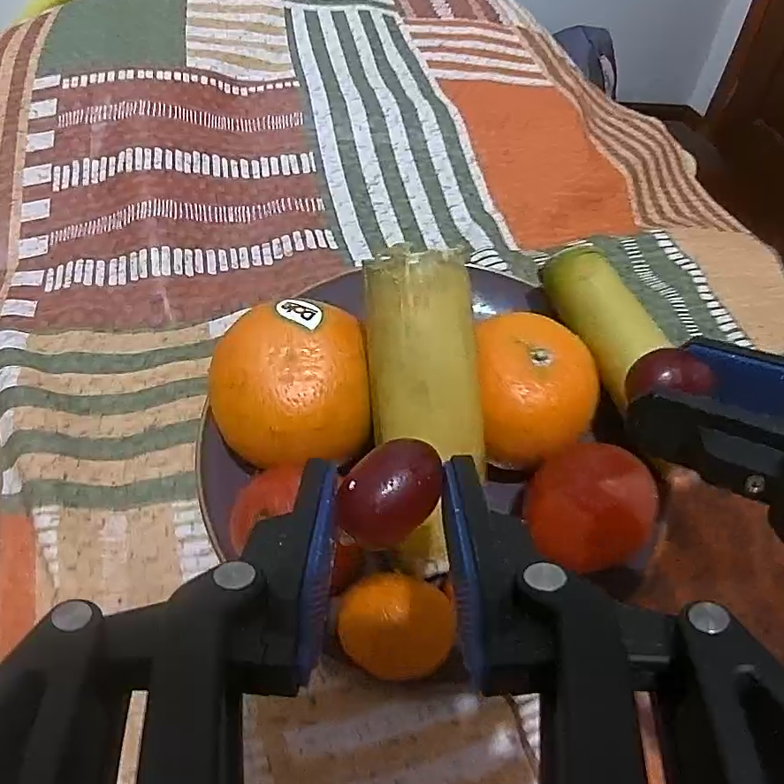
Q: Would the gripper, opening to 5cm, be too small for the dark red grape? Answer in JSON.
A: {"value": false}
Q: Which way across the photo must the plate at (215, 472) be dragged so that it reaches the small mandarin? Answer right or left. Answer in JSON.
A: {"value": "right"}
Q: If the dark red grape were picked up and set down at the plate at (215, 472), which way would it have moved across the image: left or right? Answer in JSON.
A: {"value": "left"}
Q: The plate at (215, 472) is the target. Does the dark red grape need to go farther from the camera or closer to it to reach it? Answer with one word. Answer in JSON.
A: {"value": "farther"}
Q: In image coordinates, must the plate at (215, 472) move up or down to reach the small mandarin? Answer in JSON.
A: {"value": "down"}
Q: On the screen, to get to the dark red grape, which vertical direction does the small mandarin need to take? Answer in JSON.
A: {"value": "up"}
